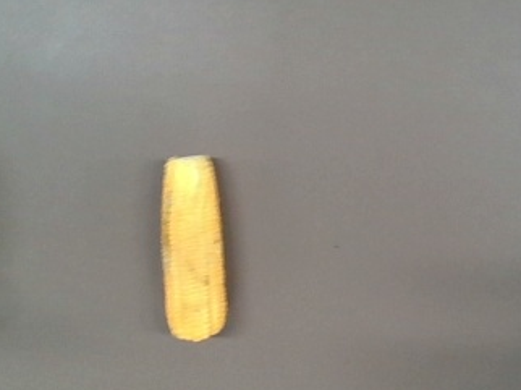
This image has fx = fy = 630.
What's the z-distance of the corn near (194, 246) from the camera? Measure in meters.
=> About 0.511 meters
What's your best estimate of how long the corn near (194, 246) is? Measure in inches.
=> About 6.0 inches
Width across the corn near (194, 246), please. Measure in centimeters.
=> About 5.3 centimeters
